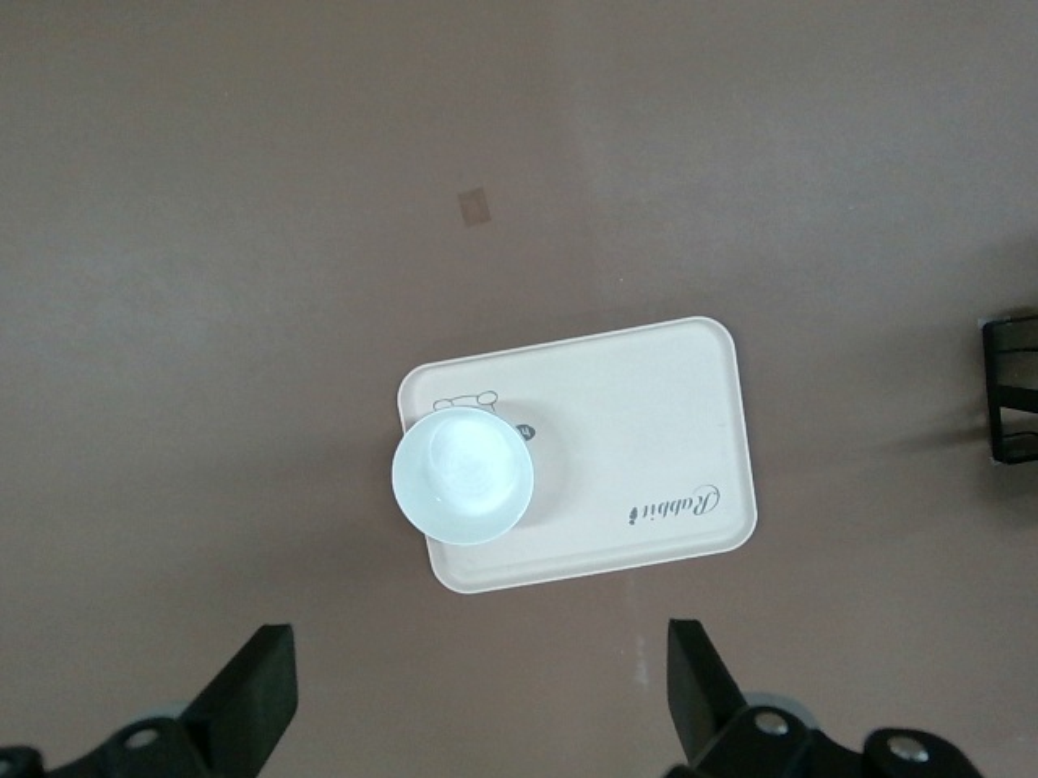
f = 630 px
Let's figure out how wide the white bowl at pixel (x=463, y=465) is.

~118 mm

what's the real distance the tray at pixel (x=628, y=420) to the white bowl at pixel (x=463, y=465)

~155 mm

Looking at this photo, what's the depth of the white bowl at pixel (x=463, y=465)?

~567 mm

